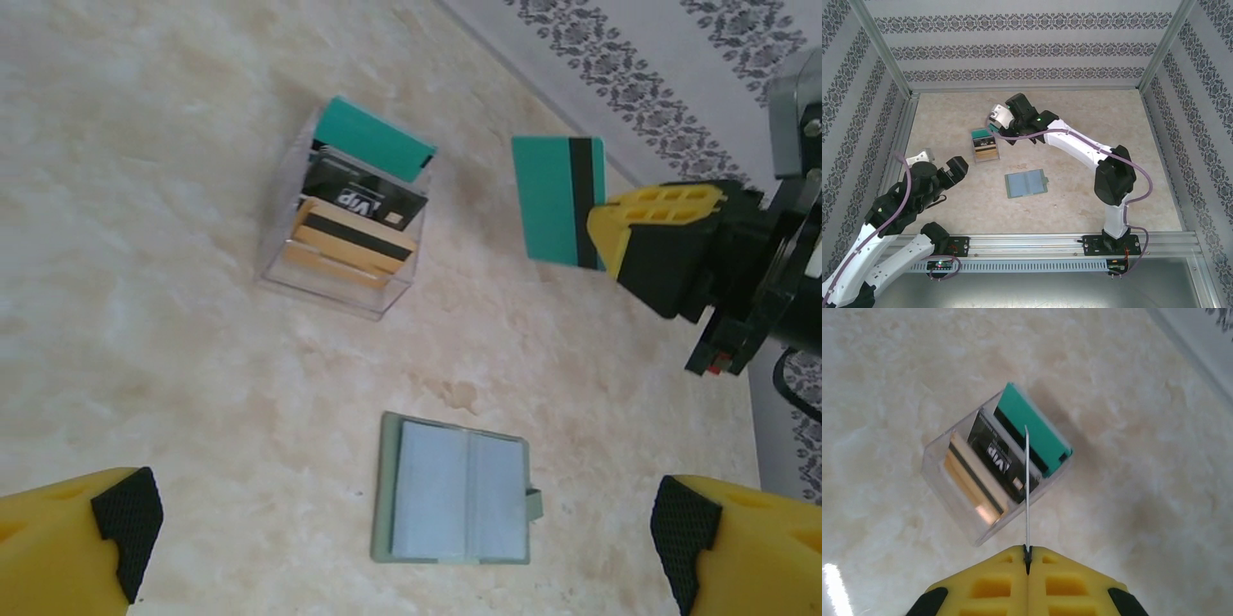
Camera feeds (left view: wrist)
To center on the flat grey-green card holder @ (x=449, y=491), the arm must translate right.
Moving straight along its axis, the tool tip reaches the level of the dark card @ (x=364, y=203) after 11.9 in.
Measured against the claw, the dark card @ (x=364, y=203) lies left.
